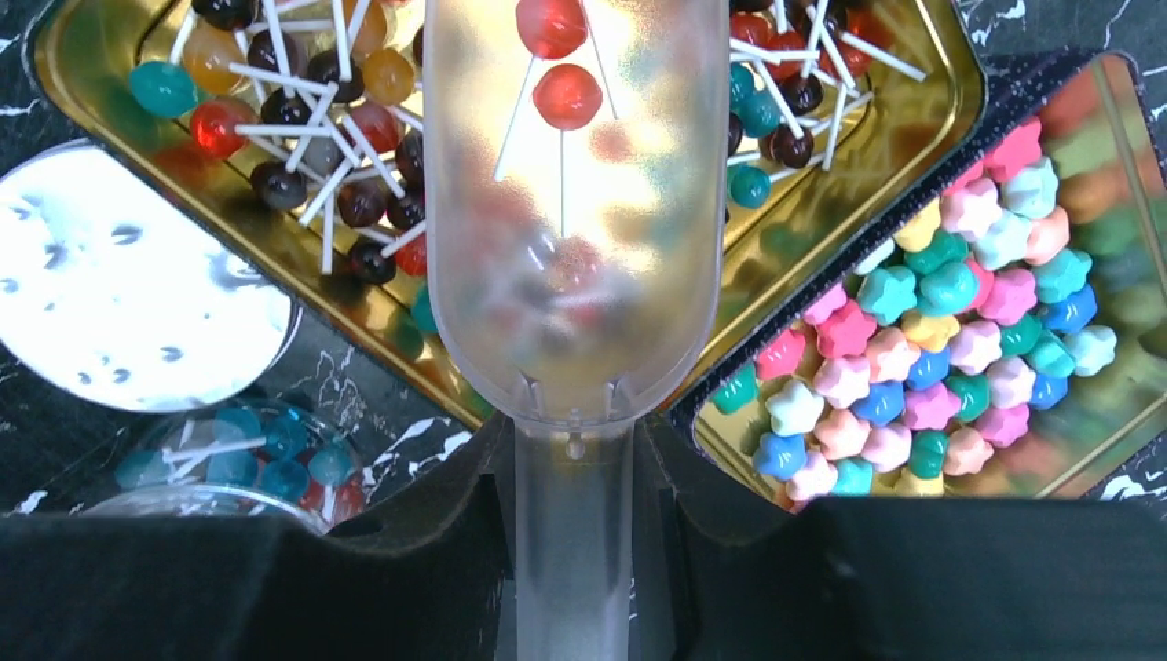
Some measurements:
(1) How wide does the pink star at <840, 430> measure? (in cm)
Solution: about 2.1 centimetres
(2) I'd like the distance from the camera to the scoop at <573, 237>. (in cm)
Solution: about 11.2 centimetres
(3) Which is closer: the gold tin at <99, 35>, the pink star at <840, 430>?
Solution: the gold tin
